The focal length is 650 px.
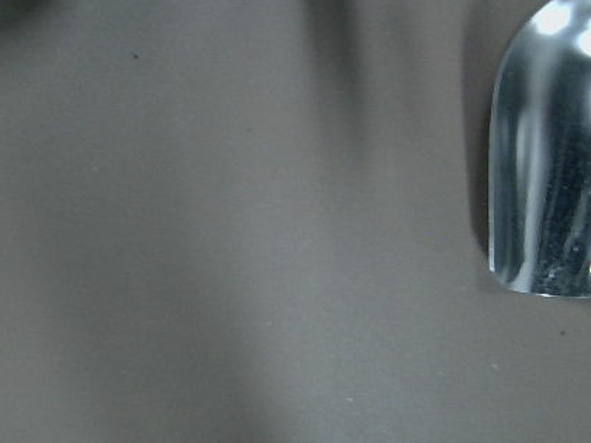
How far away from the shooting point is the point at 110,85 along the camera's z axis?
0.314m

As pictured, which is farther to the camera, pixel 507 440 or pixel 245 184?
pixel 507 440

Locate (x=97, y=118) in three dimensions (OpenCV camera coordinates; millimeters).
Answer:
(-97, -50, 316)

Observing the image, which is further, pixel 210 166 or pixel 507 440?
pixel 507 440

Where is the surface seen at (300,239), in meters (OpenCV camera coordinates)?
(0.002, 0.009, 0.326)

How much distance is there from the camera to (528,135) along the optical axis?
0.984 feet

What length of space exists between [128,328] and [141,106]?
11.3 centimetres

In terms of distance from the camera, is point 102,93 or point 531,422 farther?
point 531,422

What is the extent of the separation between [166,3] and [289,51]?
6.3 centimetres

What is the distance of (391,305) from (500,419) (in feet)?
0.273

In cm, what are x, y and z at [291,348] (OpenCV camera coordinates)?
(-0.2, 6.5, 33.3)

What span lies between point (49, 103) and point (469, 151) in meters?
0.207

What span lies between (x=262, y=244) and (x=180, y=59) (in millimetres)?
99

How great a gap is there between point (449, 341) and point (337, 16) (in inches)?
6.73

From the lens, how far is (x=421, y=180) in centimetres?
32.4

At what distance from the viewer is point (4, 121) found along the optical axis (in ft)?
1.034

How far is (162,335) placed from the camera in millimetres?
331

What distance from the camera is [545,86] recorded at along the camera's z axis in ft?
0.962

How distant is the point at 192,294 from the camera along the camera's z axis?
0.328 metres

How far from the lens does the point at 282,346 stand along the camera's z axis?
33.3 cm

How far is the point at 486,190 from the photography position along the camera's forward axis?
0.326 meters
